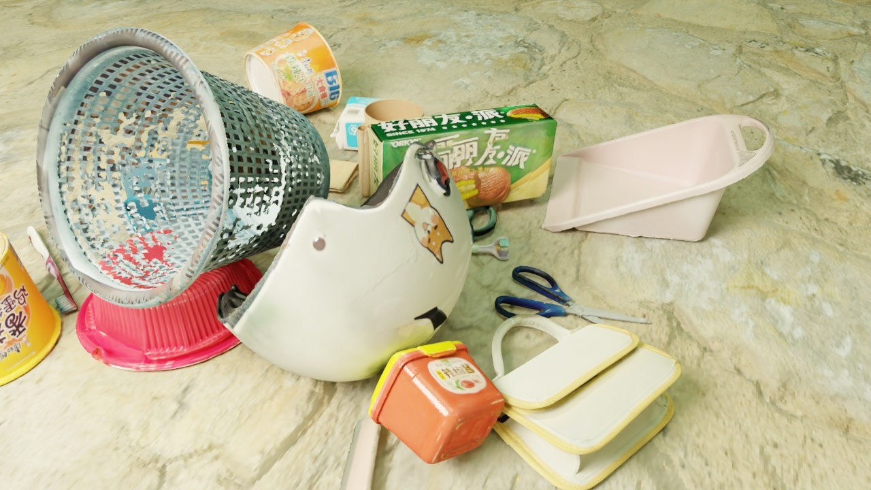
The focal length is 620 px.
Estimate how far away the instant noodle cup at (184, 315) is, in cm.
65.5
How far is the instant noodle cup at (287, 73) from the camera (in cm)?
105.8
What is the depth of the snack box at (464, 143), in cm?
81.4
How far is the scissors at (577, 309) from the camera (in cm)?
68.7
